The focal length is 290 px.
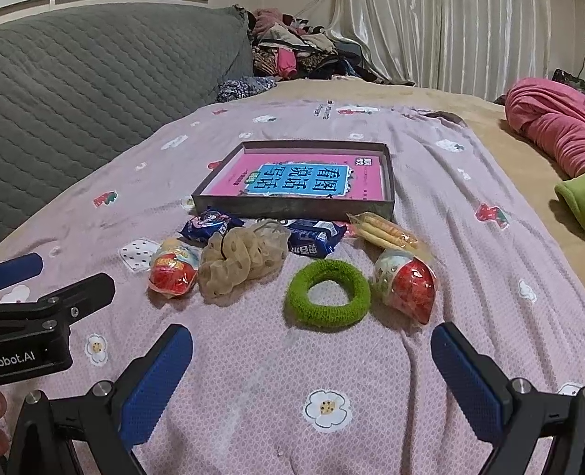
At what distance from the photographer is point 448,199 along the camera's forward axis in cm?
39.6

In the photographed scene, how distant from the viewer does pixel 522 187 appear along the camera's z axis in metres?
0.440

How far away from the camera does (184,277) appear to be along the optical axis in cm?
27.3

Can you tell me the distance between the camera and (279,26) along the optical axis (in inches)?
64.88

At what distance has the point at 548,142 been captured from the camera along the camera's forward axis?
0.554m

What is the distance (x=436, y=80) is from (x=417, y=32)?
1.670 feet

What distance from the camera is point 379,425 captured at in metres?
0.166

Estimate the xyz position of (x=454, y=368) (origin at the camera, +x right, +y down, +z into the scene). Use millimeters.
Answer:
(56, 46, 81)

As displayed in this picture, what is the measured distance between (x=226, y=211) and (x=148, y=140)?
0.535 m

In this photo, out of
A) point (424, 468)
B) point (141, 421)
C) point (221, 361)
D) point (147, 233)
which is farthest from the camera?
point (147, 233)

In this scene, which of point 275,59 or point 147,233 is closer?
point 147,233

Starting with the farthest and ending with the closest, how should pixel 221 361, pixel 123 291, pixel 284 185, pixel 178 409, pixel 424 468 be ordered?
1. pixel 284 185
2. pixel 123 291
3. pixel 221 361
4. pixel 178 409
5. pixel 424 468

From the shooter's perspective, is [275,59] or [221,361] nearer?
[221,361]

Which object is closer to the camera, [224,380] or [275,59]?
[224,380]

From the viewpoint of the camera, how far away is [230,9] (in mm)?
1440

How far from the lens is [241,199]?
40.9 cm

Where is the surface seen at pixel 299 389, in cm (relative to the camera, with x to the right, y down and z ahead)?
(0.4, 11.3, 19.4)

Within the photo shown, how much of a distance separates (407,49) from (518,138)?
1.959 metres

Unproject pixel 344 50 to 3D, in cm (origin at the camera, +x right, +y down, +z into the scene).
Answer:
(41.3, -160.2, 205.3)

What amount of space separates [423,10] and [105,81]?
2.572 metres

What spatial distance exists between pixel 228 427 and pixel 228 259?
15.7 centimetres

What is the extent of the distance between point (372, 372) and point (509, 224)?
317 mm

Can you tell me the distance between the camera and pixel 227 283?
26.9 cm
